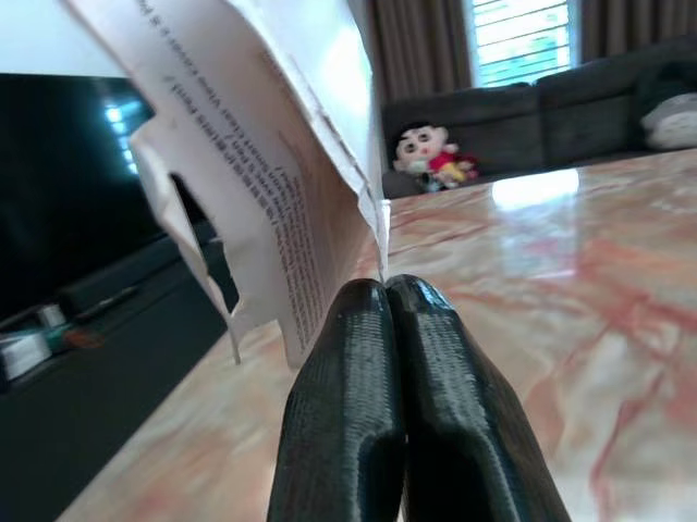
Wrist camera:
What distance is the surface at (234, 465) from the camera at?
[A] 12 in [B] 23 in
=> A
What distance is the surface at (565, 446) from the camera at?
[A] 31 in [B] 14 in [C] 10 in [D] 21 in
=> C
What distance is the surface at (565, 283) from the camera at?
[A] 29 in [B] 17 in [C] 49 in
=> B
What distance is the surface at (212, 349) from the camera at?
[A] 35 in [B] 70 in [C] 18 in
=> C
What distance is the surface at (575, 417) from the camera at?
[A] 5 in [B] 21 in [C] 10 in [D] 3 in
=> C
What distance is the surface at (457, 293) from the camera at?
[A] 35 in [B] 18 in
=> B
